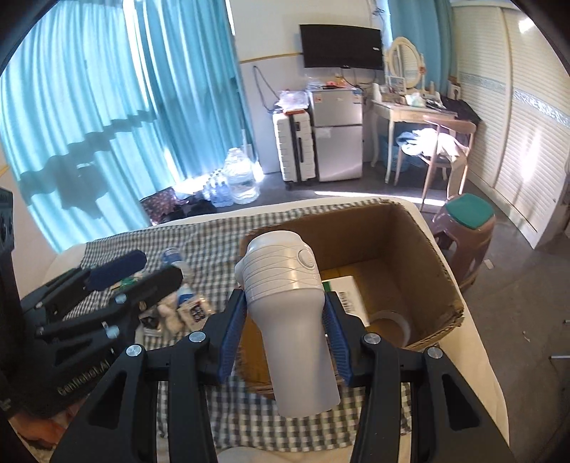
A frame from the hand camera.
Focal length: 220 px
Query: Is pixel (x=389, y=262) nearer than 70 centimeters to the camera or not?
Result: Yes
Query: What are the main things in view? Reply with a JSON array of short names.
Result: ["cardboard box", "white bottle", "robot gripper", "checkered cloth", "table", "curtains", "suitcase", "small fridge", "television", "chair", "stool", "mirror", "water jug"]
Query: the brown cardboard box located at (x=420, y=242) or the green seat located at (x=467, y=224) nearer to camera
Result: brown cardboard box
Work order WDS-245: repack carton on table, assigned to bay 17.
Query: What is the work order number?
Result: WDS-245
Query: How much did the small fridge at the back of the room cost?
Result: The photo can't show what the fridge cost, so I can't tell.
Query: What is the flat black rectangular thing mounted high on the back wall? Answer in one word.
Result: Television
